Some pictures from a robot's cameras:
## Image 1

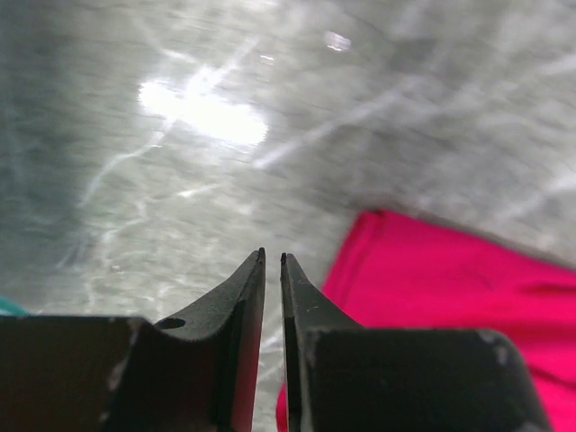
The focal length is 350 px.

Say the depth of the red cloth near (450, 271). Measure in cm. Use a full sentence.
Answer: The z-distance from the camera to the red cloth near (450, 271) is 19.2 centimetres.
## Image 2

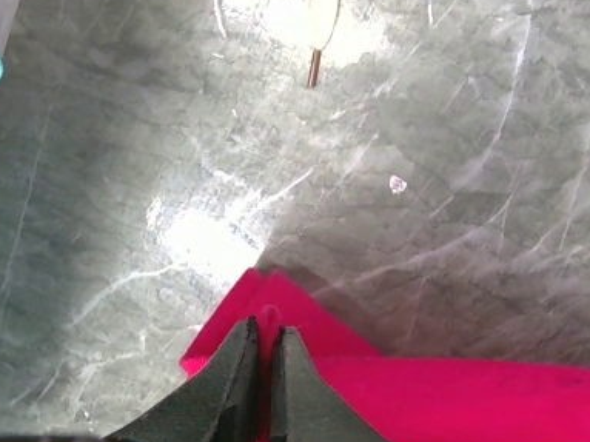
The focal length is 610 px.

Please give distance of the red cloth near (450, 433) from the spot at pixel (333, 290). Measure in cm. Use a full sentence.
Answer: The segment joining the red cloth near (450, 433) and the spot at pixel (333, 290) has a length of 7.2 centimetres.
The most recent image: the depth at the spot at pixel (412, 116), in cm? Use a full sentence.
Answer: Seen from the camera, the spot at pixel (412, 116) lies at a depth of 23.0 centimetres.
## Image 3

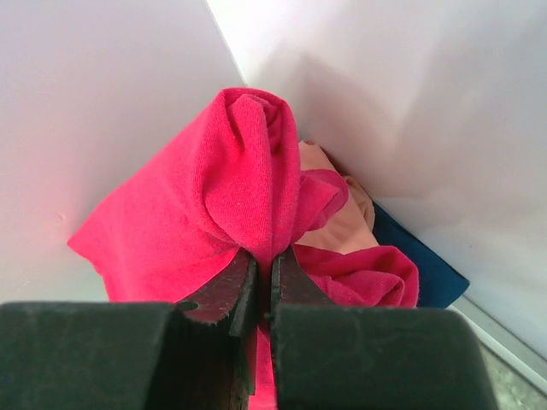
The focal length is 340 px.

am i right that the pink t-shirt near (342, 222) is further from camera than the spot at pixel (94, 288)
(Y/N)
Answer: N
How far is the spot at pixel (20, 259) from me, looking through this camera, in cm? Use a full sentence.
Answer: The camera depth at the spot at pixel (20, 259) is 24.0 centimetres.
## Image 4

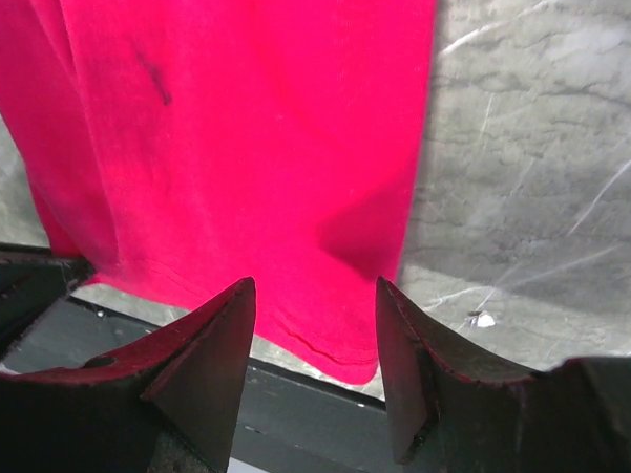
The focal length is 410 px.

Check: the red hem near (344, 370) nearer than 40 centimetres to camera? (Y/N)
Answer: Y
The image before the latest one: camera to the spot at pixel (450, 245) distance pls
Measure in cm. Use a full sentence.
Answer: Along the camera's viewing axis, the spot at pixel (450, 245) is 25.1 centimetres out.
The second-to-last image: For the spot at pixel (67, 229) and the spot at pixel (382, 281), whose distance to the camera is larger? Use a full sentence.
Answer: As for the spot at pixel (67, 229) and the spot at pixel (382, 281), the farther away is the spot at pixel (67, 229).
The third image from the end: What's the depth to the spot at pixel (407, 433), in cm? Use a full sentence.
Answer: The spot at pixel (407, 433) is at a depth of 22.4 centimetres.
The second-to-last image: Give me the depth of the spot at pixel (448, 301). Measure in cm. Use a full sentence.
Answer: The depth of the spot at pixel (448, 301) is 29.6 centimetres.
